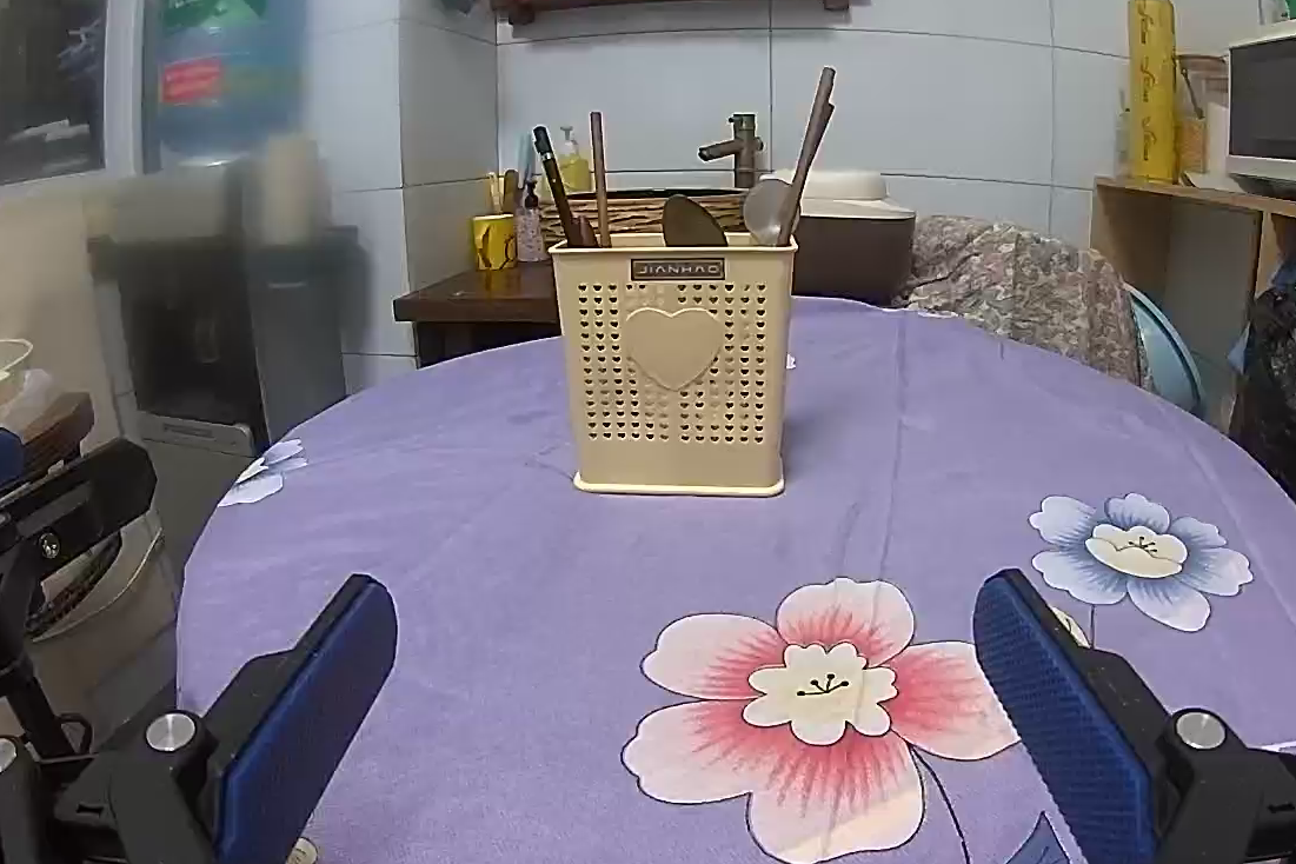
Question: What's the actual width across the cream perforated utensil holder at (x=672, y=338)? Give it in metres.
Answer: 0.129

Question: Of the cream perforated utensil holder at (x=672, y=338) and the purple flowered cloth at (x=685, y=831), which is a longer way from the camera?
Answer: cream perforated utensil holder

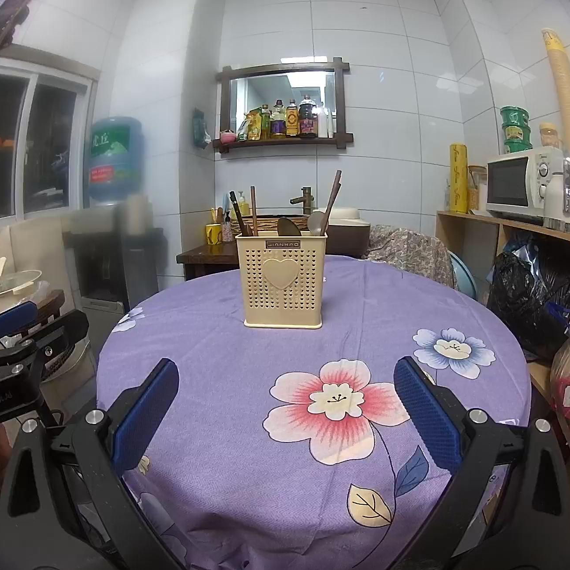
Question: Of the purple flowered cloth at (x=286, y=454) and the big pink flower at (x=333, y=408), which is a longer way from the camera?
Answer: big pink flower

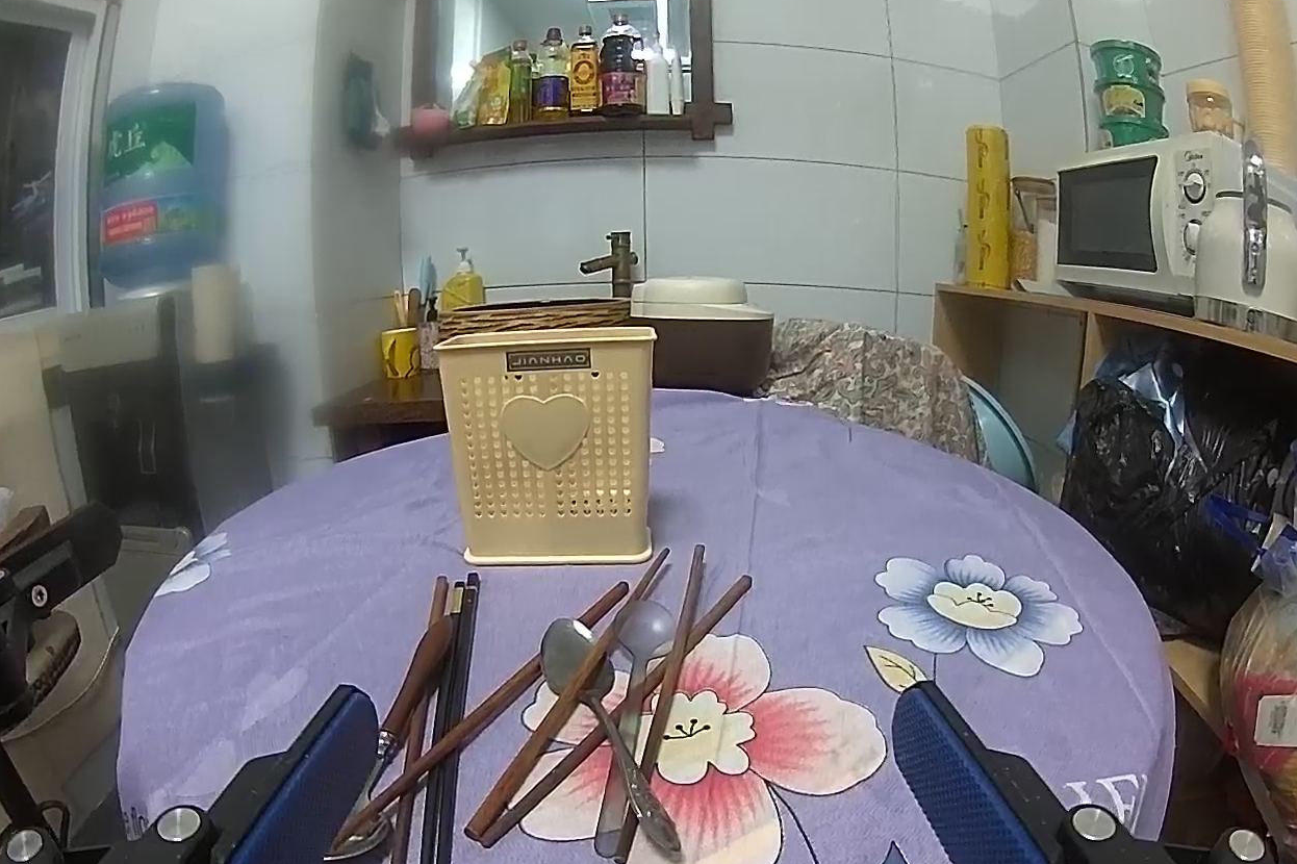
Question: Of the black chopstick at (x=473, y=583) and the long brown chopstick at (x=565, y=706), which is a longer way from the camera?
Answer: black chopstick

